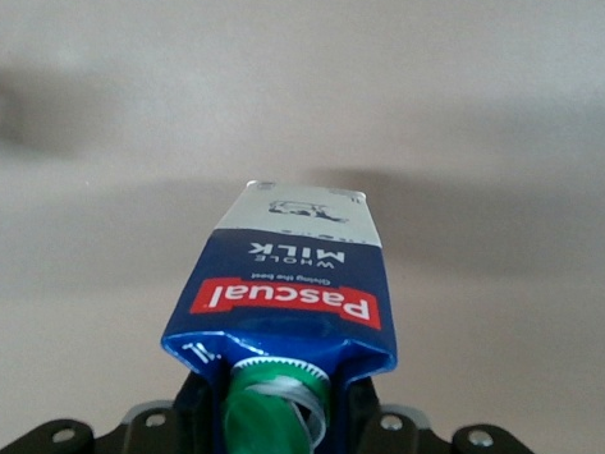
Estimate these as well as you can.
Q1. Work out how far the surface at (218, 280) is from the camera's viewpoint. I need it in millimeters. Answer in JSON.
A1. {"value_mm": 159}

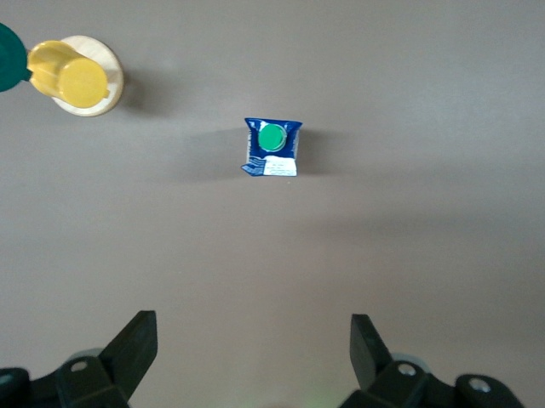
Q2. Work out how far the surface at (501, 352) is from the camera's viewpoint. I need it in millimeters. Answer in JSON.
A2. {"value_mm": 654}

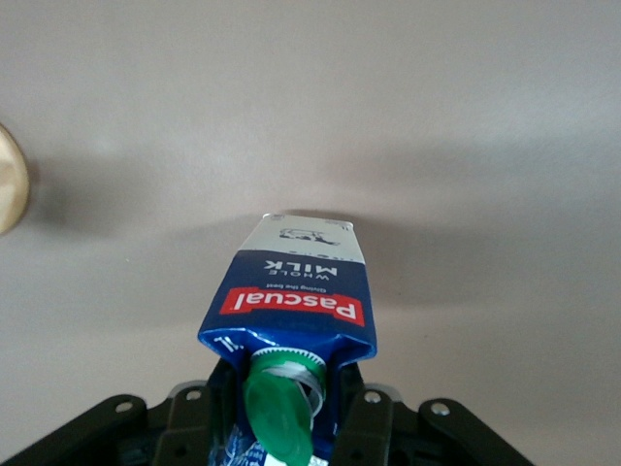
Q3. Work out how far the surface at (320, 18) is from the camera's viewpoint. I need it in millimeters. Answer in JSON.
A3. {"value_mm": 321}

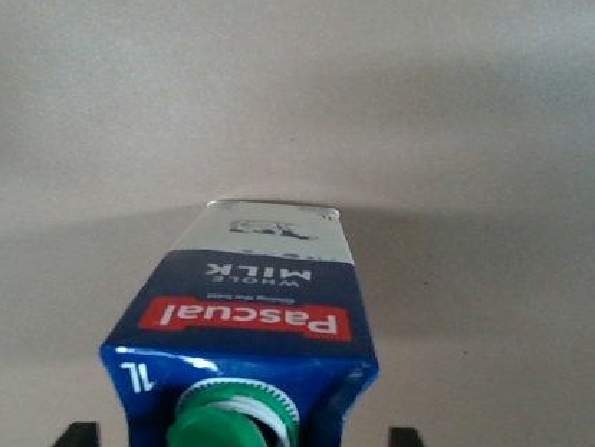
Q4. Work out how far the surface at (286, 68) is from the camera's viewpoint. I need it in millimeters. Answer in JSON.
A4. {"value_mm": 297}

